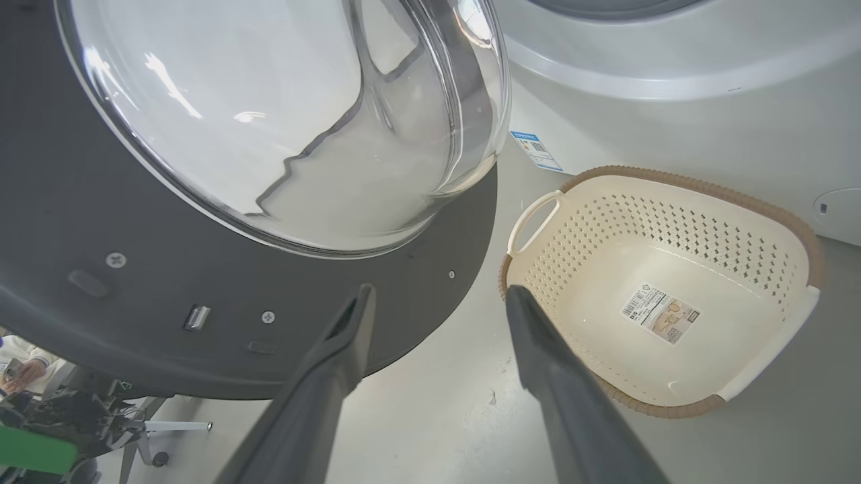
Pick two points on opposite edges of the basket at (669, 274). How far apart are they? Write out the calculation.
Actual span ~ 30.1 cm
Endpoints: (569, 182), (767, 365)
Span in pixels = sqrt((767 - 569)**2 + (365 - 182)**2) = 270 px
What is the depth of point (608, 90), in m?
0.365
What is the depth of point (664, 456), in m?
0.382
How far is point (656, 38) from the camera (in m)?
0.290
